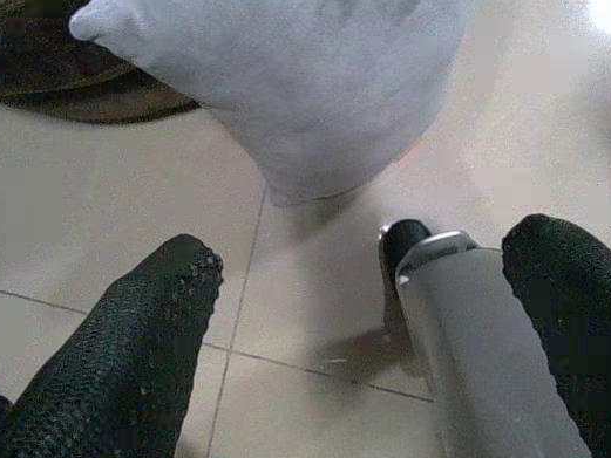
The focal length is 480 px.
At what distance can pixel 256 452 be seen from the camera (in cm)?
64.9

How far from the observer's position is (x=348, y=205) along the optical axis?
61.9 centimetres

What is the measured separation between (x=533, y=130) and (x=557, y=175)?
6.4cm

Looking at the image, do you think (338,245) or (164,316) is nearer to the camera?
(164,316)

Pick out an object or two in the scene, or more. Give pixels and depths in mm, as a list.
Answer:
- pillow (289, 48): 294 mm

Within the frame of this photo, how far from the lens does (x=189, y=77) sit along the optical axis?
0.987 ft

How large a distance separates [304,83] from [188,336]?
0.26 meters

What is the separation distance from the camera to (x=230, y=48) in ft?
0.94

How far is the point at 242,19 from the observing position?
27.4cm

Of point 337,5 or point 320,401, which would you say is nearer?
point 337,5

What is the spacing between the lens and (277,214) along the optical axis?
2.075ft

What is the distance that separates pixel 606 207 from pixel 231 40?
0.53 m

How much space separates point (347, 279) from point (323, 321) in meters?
0.06

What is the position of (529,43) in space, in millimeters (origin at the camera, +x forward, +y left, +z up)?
(597, -285, 237)

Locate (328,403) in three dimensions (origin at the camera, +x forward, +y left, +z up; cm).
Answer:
(63.6, -3.1, -23.1)

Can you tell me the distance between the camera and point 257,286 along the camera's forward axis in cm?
64.1

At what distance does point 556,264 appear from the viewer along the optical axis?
8.4 centimetres

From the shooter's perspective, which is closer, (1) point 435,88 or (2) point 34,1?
(2) point 34,1
